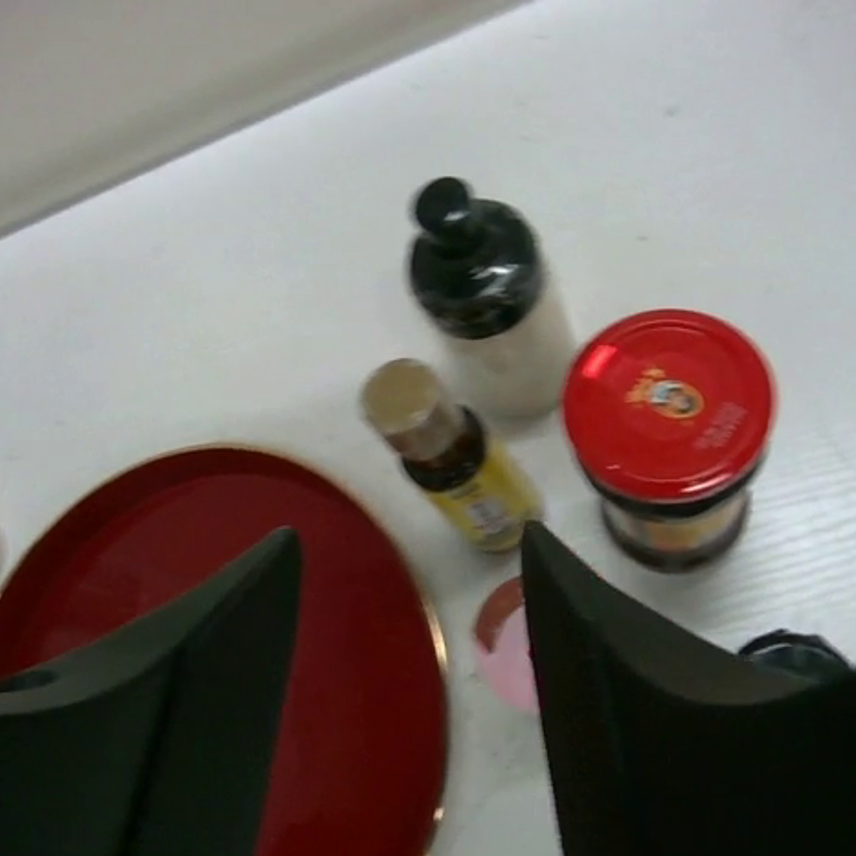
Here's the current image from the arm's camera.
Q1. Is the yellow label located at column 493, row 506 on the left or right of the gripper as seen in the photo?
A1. right

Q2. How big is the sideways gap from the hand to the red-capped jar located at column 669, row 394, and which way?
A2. right: 8.0 centimetres

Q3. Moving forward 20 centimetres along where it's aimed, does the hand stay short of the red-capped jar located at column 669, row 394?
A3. no

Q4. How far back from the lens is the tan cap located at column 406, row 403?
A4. around 23.9 centimetres

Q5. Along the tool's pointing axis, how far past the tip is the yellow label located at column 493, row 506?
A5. around 9.7 centimetres

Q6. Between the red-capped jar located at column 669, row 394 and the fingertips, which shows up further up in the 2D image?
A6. the red-capped jar located at column 669, row 394

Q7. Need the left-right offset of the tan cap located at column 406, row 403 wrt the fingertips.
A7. left: 0.3 centimetres

